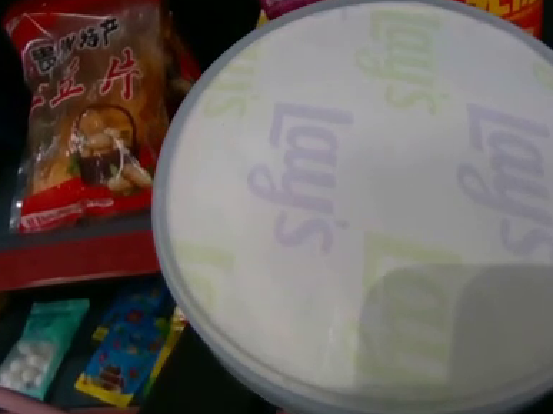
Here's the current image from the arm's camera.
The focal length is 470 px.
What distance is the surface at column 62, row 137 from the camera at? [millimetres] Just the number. 452
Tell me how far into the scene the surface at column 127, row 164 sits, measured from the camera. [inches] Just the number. 16.4
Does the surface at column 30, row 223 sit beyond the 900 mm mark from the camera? No
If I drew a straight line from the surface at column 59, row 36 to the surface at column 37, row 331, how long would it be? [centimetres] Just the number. 63.4
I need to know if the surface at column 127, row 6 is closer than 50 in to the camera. Yes
